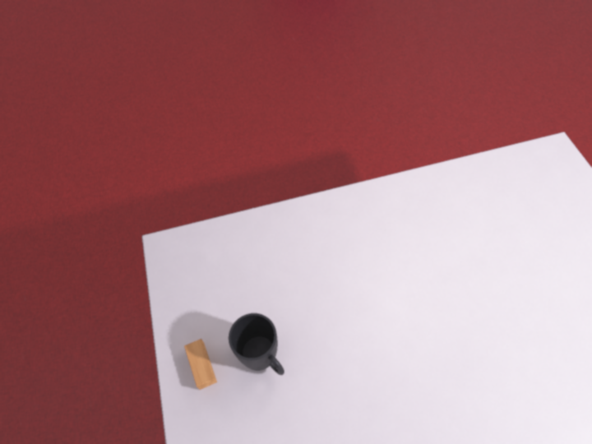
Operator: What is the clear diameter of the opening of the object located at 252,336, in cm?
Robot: 7.4 centimeters
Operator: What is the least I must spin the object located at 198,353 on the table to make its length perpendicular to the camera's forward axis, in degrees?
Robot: 67 degrees
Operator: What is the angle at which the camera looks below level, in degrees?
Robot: 59 degrees
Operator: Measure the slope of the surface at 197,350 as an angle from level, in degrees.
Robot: 0 degrees
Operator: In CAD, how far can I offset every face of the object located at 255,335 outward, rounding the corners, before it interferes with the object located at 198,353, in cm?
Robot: 5.1 centimeters
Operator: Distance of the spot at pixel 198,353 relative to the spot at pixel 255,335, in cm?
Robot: 10.8 centimeters
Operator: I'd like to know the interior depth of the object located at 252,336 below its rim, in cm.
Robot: 9.9 centimeters
